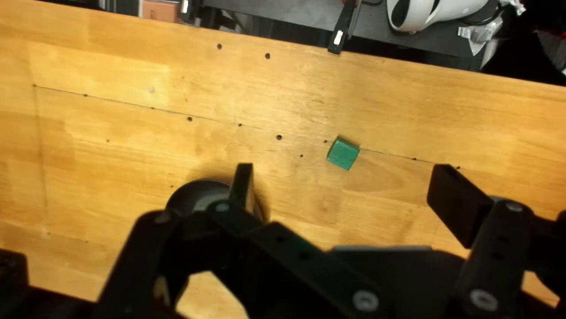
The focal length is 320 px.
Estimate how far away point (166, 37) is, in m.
0.528
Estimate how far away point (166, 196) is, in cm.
60.4
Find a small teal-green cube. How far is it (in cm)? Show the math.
Position in the image: (345, 151)
Endpoints: (331, 147), (355, 159)
Size in pixels = sqrt((355 - 331)^2 + (159 - 147)^2) = 27 px
Actual size ≈ 4.1 cm
Depth = focal length * actual size / size in pixels = 320 * 4.1 / 27 = 48.6 cm
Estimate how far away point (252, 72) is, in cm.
51.9
